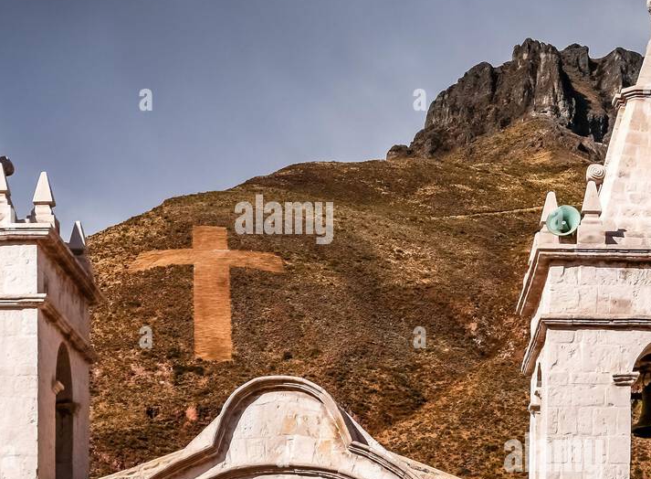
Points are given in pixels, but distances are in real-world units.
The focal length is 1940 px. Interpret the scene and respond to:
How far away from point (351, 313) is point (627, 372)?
51.3 meters

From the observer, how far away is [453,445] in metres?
62.2

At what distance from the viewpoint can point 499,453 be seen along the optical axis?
6052 cm

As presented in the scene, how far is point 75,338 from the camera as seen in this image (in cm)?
2796

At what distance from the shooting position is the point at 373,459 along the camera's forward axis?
23473mm

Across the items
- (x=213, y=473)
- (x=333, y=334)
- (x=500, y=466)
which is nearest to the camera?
(x=213, y=473)

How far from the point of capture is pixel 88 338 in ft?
96.8

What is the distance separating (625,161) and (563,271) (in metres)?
1.89

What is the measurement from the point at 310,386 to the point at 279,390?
1.30 ft

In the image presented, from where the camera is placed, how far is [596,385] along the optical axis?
25.5 metres

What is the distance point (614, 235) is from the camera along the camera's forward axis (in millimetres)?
26154

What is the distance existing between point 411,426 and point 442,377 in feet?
25.3

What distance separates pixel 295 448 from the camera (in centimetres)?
2358

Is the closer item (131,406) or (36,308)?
(36,308)

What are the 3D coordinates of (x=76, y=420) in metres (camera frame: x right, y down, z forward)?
(-3.60, 2.62, 27.99)

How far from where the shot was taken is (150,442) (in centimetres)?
6606

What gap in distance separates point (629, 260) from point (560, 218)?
1109 mm

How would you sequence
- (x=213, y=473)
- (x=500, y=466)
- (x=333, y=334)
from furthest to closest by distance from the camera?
(x=333, y=334), (x=500, y=466), (x=213, y=473)

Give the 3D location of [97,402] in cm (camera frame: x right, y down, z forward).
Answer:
(-818, 584, 6940)

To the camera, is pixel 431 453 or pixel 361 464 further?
pixel 431 453

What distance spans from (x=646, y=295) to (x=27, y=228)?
8.20 metres

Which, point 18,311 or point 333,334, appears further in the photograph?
point 333,334

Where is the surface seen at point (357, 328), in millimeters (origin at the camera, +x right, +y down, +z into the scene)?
(1233, 3436, 75008)
